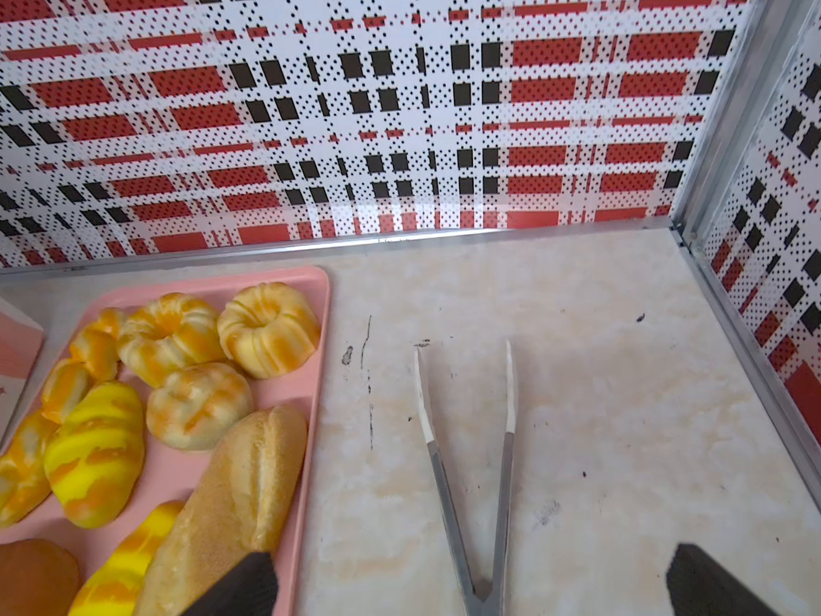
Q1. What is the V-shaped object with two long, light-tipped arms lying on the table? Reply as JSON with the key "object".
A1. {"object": "tongs"}

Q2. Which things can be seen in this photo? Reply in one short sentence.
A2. There is a pink tray of bread and pastries, a pair of tongs, a pale tabletop and a red, white and black patterned backdrop.

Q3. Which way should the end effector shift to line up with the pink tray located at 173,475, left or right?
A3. Left

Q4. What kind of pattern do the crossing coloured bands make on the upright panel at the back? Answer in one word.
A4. Plaid

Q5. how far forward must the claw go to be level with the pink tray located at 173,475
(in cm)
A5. 19.8 cm

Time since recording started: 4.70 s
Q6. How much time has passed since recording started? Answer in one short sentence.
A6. 4.70 s have passed since recording started.

